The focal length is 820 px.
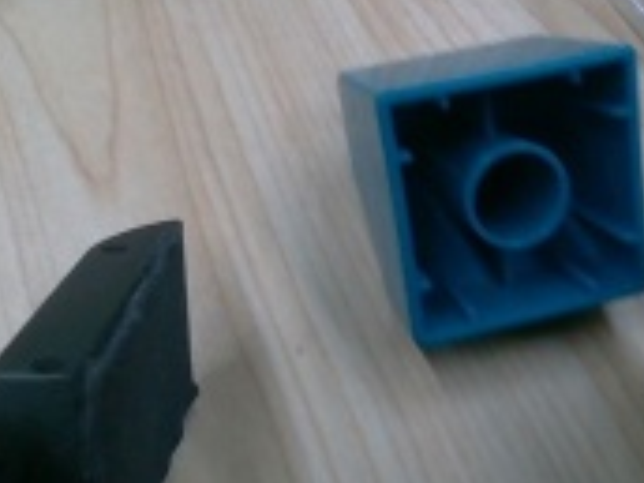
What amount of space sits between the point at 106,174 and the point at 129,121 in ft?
0.033

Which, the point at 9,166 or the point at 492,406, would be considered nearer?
the point at 492,406

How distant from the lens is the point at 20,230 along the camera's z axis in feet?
0.397

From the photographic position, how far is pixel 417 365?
0.355 ft

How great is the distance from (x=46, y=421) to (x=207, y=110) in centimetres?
7.5

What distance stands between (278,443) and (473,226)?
37 millimetres

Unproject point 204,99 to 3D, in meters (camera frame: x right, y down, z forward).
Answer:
(-0.019, -0.023, 0.132)

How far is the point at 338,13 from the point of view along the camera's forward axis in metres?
0.140

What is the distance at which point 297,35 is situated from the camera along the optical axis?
13.8 centimetres

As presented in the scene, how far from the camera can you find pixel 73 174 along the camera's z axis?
12.6 centimetres

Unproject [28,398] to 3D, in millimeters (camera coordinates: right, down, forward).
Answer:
(-23, 12, 64)

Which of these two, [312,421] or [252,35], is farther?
[252,35]

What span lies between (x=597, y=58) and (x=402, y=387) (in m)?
0.048

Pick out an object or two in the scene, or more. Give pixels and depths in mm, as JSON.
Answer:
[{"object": "blue brick", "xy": [511, 192], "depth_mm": 102}]

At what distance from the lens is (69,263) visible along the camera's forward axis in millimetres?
118

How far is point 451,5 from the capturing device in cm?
14.0

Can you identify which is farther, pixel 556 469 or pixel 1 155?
pixel 1 155

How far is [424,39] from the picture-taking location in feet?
0.446
